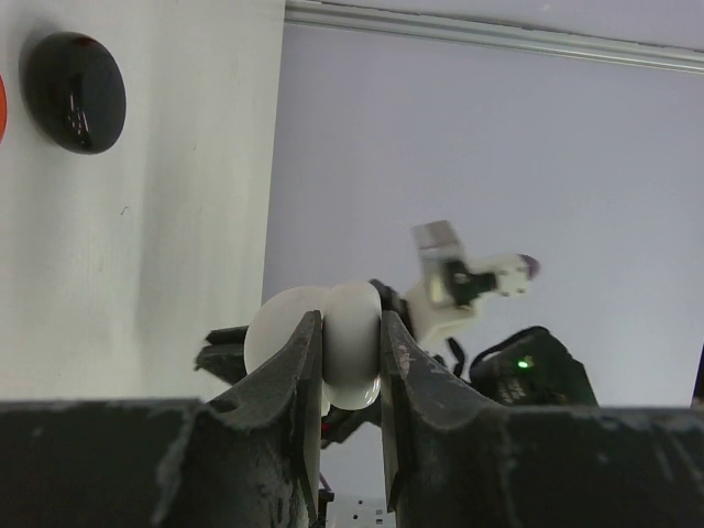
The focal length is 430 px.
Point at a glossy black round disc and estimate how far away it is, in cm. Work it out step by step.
Location: (74, 87)
Edges: (74, 33), (74, 151)
Size in the image = 151 - 33 = 118 px
Physical size: about 4.6 cm
Distance = focal length * physical size / size in the image = 430 * 4.6 / 118 = 16.8 cm
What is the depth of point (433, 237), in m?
0.252
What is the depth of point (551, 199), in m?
0.826
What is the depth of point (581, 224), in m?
0.833
